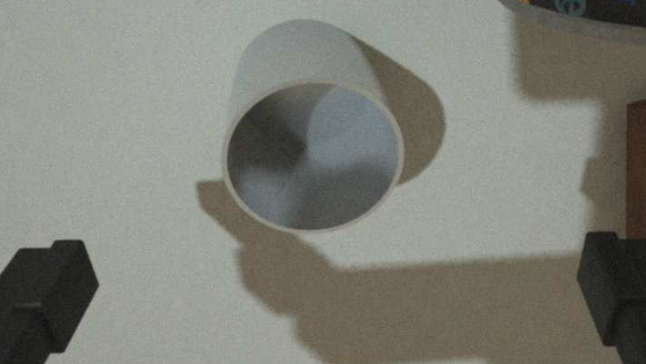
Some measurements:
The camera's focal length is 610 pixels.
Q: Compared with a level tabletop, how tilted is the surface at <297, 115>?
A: 0 deg
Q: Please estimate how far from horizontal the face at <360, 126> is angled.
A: 86 deg
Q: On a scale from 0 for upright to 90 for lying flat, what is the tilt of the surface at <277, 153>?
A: 3 deg
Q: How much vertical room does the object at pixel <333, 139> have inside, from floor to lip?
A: 43 mm
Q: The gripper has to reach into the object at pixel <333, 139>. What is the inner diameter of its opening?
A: 42 mm
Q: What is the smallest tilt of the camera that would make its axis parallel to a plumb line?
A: 34 deg
